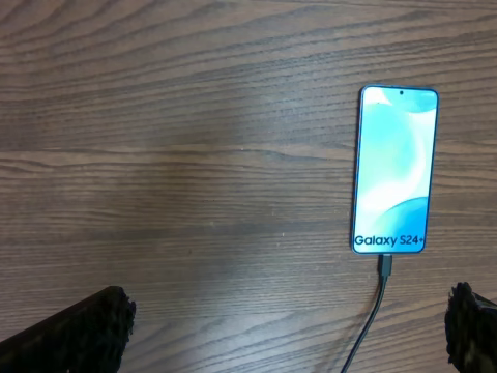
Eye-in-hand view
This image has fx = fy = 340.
physical length of the glowing phone	16 centimeters.
the glowing phone observed depth	32 centimeters.
depth reading for the table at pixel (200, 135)	29 centimeters.
